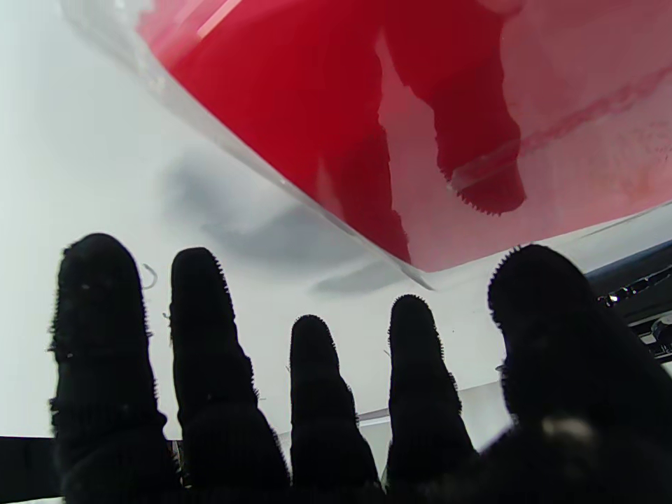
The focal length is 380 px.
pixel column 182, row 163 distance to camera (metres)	0.12
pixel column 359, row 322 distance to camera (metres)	0.24
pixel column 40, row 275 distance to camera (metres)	0.16
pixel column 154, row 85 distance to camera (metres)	0.10
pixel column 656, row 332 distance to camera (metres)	0.23
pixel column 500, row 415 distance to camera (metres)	0.51
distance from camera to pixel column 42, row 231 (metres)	0.14
